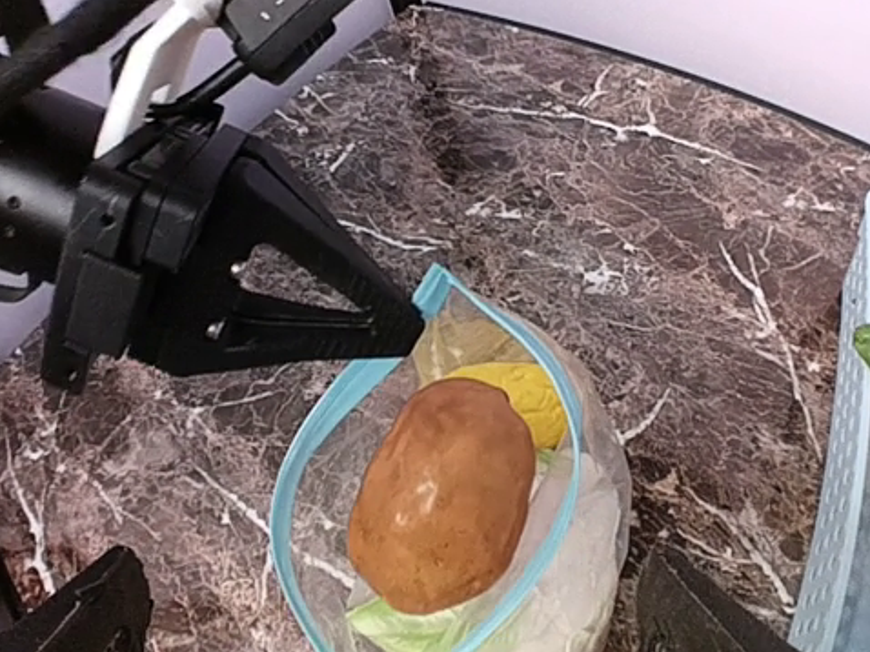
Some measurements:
Please report the left/right offset of the basket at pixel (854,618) from the gripper. Roughly is fine.
Answer: right 25 centimetres
Distance from the jaw tips to the basket along the approach axis? Roughly is fine.
Answer: 7 centimetres
In the gripper's frame, what's the up/down move from the current aim to the basket? Roughly is fine.
Answer: down 18 centimetres
